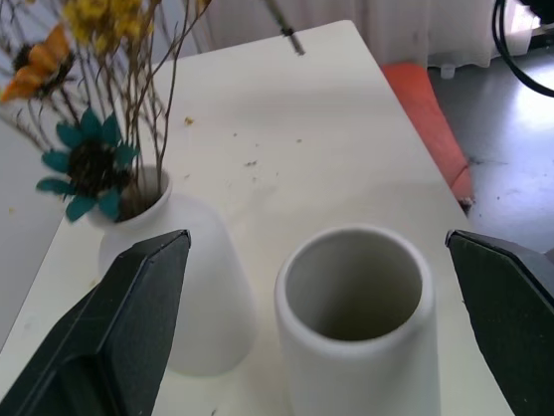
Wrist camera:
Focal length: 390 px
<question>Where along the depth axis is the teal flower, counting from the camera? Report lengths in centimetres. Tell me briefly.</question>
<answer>Estimated at 16.2 centimetres.</answer>
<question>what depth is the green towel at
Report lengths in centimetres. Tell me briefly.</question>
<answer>There isn't a green towel in this view.</answer>
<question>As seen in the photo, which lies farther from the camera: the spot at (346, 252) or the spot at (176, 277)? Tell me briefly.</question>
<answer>The spot at (346, 252) lies farther out.</answer>
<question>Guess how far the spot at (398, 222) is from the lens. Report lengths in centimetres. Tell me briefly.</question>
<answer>Looks like 31.4 centimetres.</answer>
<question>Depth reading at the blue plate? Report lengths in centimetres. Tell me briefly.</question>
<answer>I can't spot any blue plate.</answer>
